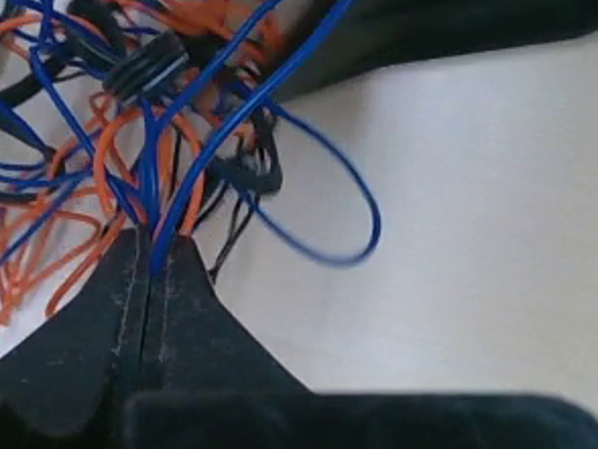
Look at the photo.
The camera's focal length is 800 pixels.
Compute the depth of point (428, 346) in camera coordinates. About 254 millimeters from the camera.
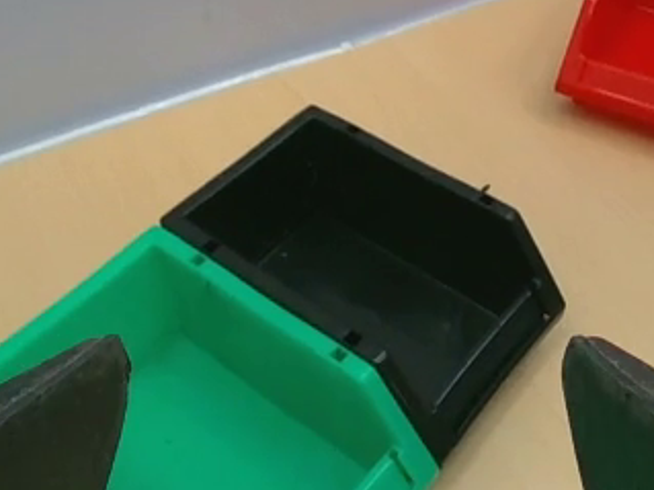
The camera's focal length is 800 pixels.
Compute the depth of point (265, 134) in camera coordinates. About 573 millimeters from the camera.
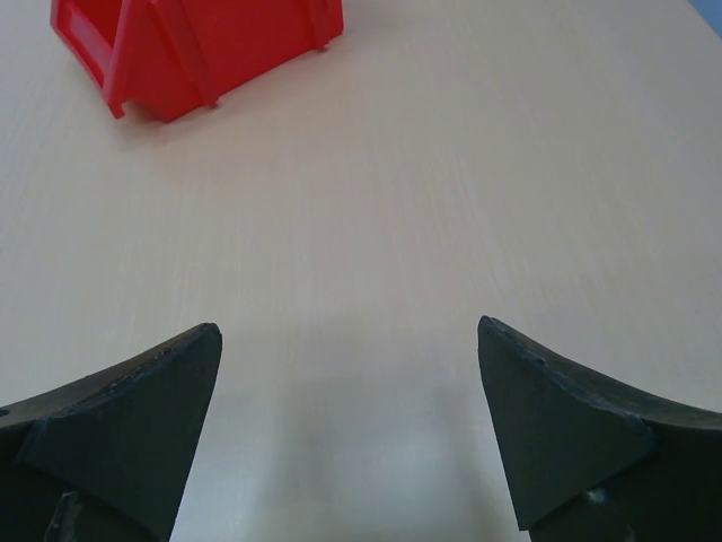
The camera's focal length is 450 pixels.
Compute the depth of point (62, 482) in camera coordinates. About 72 millimeters from the camera.
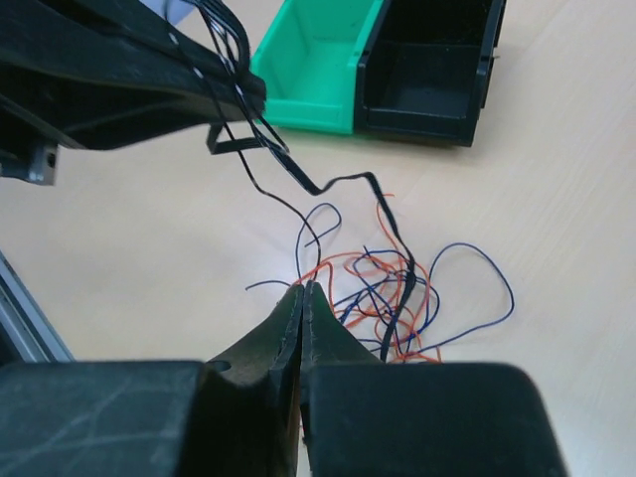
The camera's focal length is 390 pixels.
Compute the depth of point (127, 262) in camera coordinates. About 437 millimeters from the camera.
